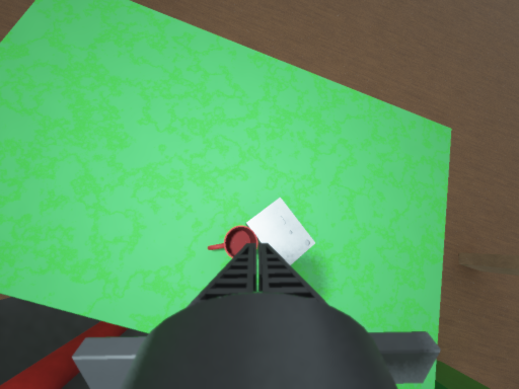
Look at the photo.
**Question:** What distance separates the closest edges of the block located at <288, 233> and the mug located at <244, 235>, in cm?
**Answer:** 0.8cm.

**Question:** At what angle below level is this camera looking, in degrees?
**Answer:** 74 deg.

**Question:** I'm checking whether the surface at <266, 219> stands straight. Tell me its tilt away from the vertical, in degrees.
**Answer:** 90 deg.

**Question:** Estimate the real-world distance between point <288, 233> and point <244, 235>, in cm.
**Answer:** 11.0cm.

